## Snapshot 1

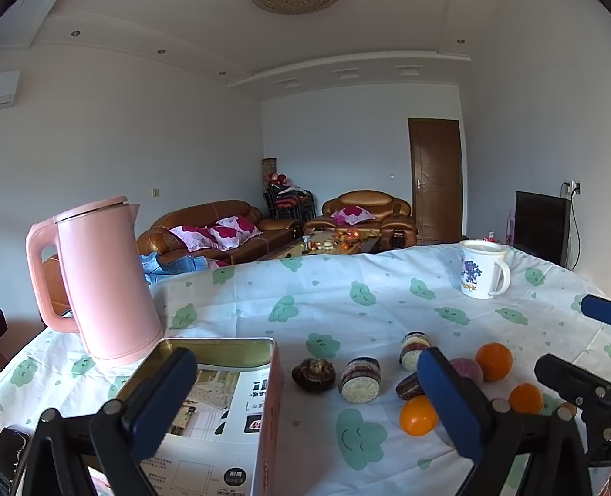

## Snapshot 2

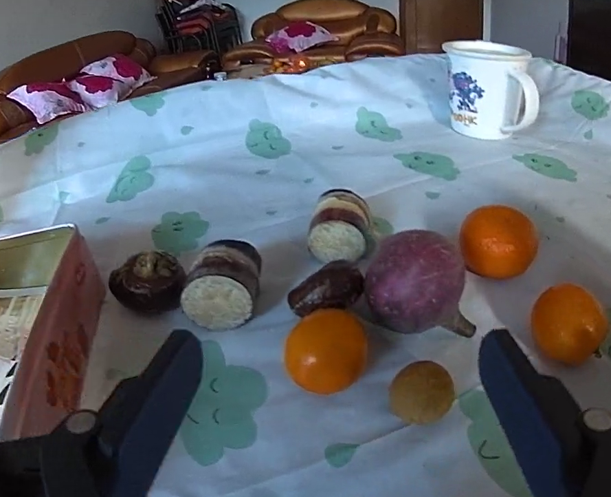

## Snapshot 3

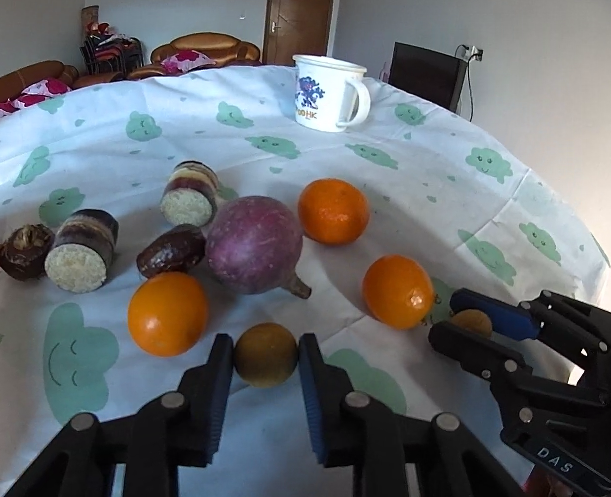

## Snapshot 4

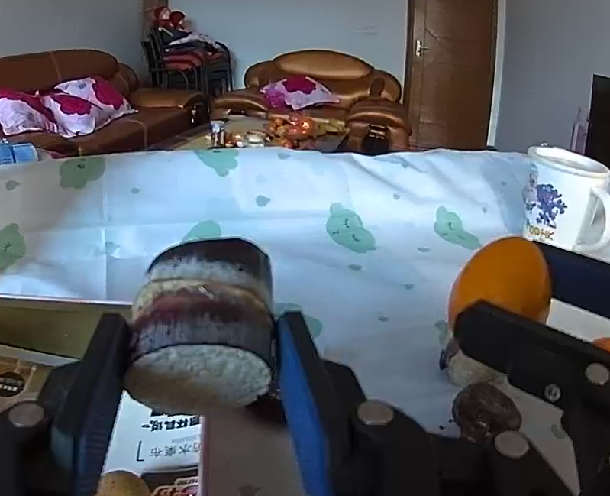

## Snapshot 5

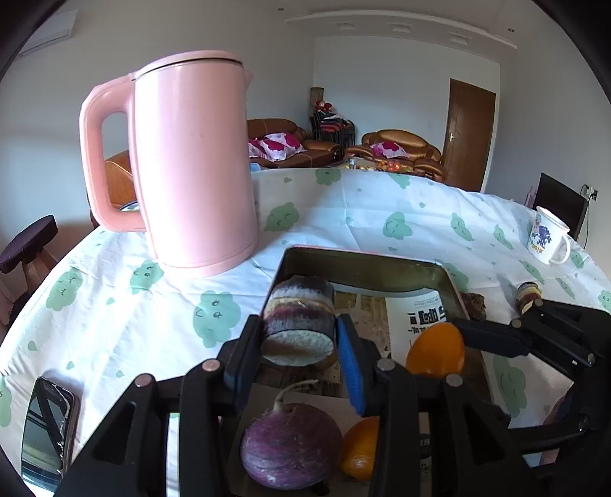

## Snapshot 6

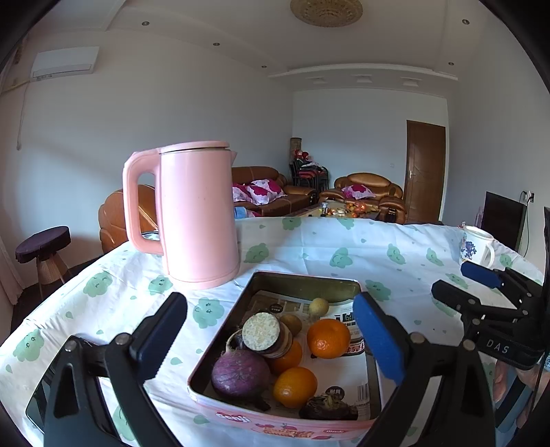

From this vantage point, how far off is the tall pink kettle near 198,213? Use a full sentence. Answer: Looking through the camera, the tall pink kettle near 198,213 is about 0.29 m away.
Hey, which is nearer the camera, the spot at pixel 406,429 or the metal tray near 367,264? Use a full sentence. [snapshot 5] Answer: Between the spot at pixel 406,429 and the metal tray near 367,264, the one more in the foreground is the spot at pixel 406,429.
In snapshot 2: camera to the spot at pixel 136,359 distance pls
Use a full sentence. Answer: The spot at pixel 136,359 has a depth from the camera of 0.20 m.
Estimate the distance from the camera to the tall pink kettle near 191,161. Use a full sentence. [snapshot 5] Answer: The distance between the lens and the tall pink kettle near 191,161 is 0.18 m.
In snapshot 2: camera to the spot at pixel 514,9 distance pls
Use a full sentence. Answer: The depth of the spot at pixel 514,9 is 2.90 m.
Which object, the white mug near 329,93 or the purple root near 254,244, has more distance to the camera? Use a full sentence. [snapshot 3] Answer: Between the white mug near 329,93 and the purple root near 254,244, the one lying at greater depth is the white mug.
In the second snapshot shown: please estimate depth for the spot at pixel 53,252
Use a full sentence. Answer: As far as I can tell, the spot at pixel 53,252 is 0.24 m from the camera.
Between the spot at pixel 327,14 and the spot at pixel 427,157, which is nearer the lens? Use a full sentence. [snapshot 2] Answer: Of the spot at pixel 427,157 and the spot at pixel 327,14, nearest the camera position is the spot at pixel 427,157.
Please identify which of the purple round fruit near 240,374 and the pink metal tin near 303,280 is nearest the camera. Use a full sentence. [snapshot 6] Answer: Comparing how far the purple round fruit near 240,374 and the pink metal tin near 303,280 are from the camera, the nearer is the purple round fruit.
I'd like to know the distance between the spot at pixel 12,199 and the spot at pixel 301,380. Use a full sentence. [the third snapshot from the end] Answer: Going straight from the spot at pixel 12,199 to the spot at pixel 301,380 covers 0.37 m.
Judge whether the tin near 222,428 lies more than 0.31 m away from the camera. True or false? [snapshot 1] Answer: False.
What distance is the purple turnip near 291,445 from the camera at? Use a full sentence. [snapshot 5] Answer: As far as I can tell, the purple turnip near 291,445 is 0.07 m from the camera.
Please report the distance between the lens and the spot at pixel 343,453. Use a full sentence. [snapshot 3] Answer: The depth of the spot at pixel 343,453 is 0.06 m.
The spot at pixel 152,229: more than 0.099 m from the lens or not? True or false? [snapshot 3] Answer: True.
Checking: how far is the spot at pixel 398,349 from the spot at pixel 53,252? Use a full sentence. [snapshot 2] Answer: Measured in 3D, the distance from the spot at pixel 398,349 to the spot at pixel 53,252 is 0.22 m.
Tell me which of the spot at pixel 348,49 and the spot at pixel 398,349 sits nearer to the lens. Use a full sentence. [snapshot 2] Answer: Depth-wise, of the spot at pixel 348,49 and the spot at pixel 398,349, the nearer is the spot at pixel 398,349.
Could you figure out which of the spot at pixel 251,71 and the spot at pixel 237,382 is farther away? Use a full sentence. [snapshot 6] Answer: Seen from the camera, of the spot at pixel 251,71 and the spot at pixel 237,382 the further one is the spot at pixel 251,71.
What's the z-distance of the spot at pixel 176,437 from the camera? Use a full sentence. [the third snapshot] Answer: The spot at pixel 176,437 lies at roughly 0.06 m from the camera.
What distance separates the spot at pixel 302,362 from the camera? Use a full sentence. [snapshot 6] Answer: The spot at pixel 302,362 appears at a camera distance of 0.19 m.
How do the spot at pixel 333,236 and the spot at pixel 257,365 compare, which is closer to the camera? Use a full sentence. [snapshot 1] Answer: Between the spot at pixel 333,236 and the spot at pixel 257,365, the one closer to the camera is the spot at pixel 257,365.
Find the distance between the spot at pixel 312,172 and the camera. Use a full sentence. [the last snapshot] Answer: The photo places the spot at pixel 312,172 at a depth of 3.99 m.
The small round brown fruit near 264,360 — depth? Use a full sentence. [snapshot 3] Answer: The small round brown fruit near 264,360 appears at a camera distance of 0.11 m.
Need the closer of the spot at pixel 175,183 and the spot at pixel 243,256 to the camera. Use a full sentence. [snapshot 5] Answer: Checking the spot at pixel 175,183 against the spot at pixel 243,256, the one with less depth is the spot at pixel 175,183.
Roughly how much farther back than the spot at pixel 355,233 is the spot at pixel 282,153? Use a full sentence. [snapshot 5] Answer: From the camera, the spot at pixel 282,153 is more distant than the spot at pixel 355,233 by 2.17 m.
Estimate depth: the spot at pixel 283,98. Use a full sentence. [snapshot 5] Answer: The z-distance from the camera to the spot at pixel 283,98 is 3.13 m.
